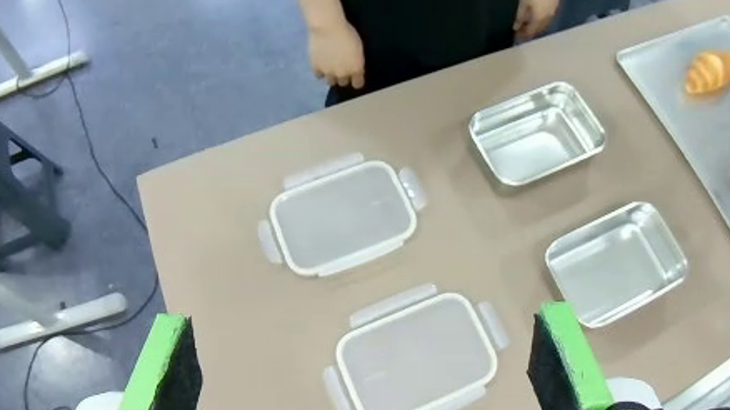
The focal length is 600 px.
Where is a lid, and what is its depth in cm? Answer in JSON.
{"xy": [419, 357], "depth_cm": 74.0}
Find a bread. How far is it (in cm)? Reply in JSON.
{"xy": [715, 69], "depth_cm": 90.0}
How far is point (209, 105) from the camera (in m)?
2.01
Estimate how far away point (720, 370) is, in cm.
76.3
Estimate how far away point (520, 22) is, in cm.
103.2
